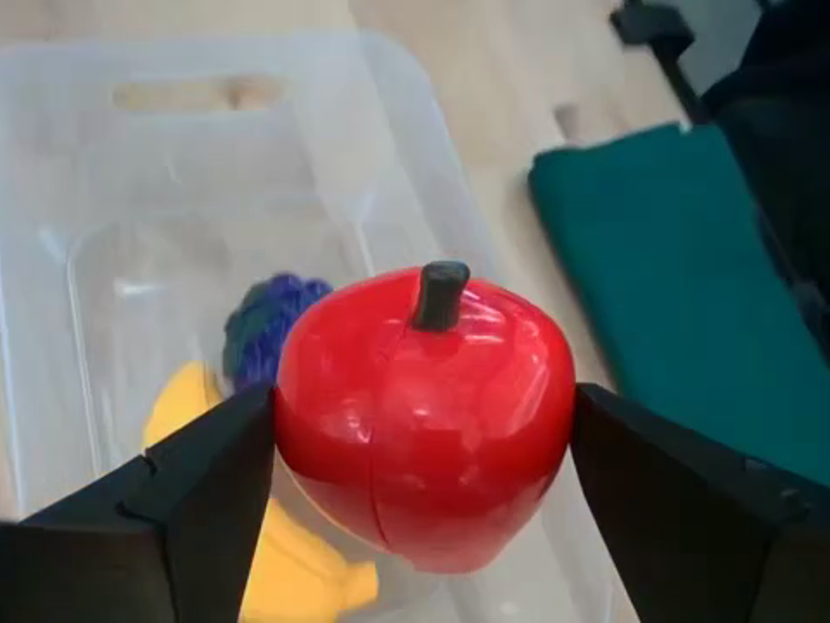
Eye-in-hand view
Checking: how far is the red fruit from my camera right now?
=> 3.6 inches.
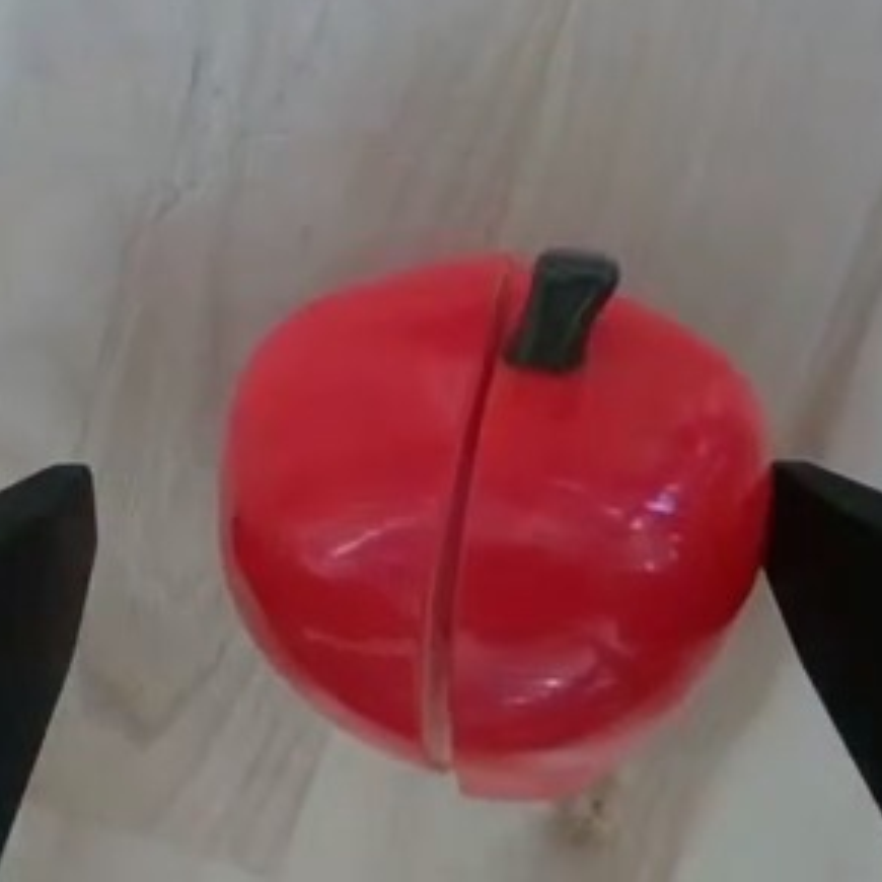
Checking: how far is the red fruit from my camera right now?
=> 3.5 inches.
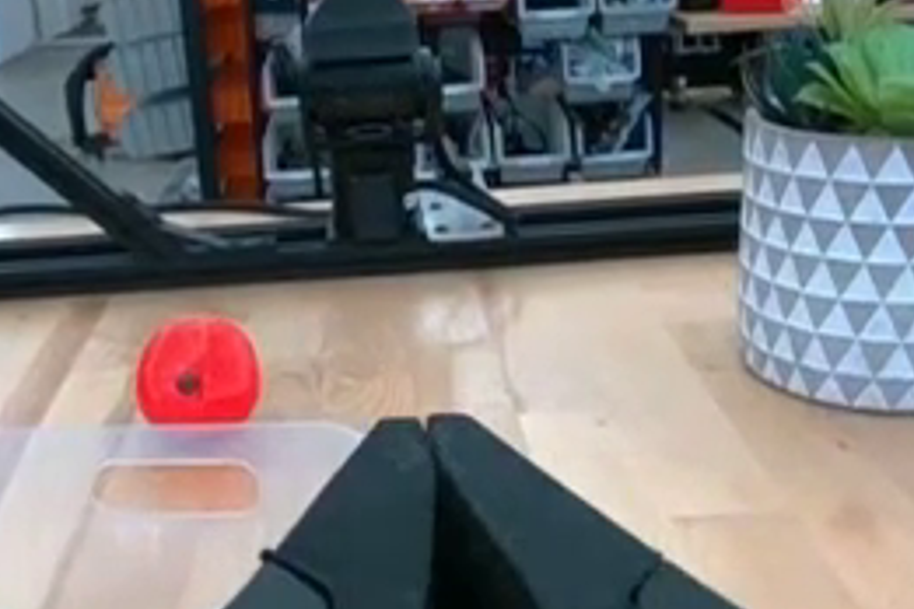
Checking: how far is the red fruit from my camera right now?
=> 20.5 inches.
